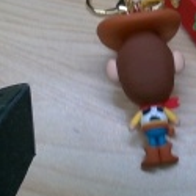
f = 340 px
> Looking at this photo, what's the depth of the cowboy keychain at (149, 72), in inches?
approx. 5.8 in
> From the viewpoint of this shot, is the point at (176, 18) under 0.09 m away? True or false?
false
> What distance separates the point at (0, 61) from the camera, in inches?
approx. 7.4 in
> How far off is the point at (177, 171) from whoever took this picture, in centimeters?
approx. 14.8 cm
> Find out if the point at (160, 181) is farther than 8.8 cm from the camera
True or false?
true
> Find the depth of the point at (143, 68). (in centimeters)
approx. 14.7 cm
